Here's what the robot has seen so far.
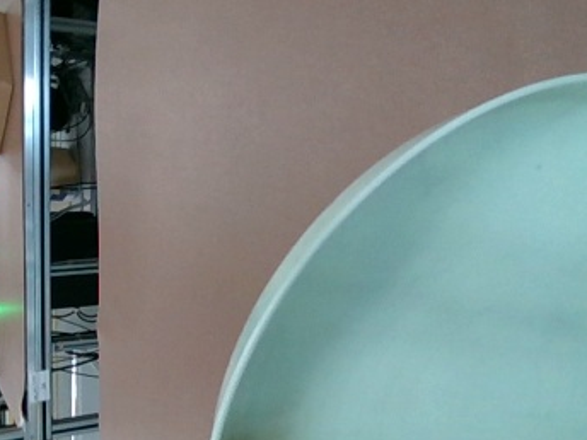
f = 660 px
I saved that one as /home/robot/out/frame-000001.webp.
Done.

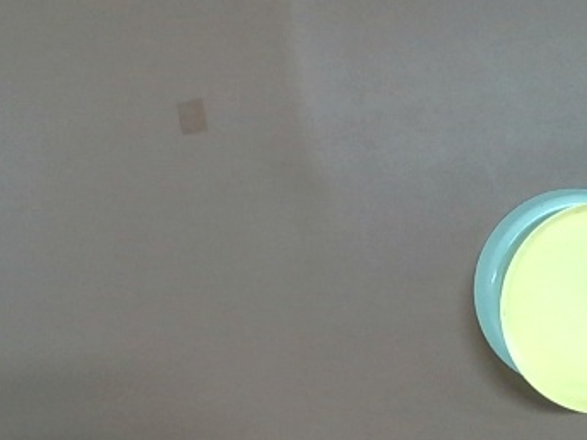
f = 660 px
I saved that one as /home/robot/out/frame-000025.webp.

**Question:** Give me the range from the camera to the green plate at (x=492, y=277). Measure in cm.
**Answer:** 58.7

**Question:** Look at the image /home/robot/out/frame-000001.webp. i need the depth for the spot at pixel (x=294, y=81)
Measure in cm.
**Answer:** 54.9

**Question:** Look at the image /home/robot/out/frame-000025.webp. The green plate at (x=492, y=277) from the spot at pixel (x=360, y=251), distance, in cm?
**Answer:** 11.6

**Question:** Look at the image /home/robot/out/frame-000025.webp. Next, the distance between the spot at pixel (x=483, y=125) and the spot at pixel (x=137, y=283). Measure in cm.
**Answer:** 34.3

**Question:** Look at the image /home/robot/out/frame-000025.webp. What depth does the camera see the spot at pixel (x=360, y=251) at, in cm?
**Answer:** 60.1

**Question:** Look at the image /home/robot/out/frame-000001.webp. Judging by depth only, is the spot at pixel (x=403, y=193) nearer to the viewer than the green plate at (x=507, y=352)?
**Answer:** yes

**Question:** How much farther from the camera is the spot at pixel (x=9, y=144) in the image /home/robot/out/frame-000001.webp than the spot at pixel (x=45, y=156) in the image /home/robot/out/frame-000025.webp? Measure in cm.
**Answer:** 113.9

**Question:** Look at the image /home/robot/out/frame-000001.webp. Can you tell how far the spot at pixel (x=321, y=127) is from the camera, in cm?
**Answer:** 52.0

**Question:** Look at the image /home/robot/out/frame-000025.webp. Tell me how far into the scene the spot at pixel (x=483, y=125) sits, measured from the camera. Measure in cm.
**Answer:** 60.9

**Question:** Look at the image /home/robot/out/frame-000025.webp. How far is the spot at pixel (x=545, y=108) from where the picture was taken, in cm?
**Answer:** 61.3

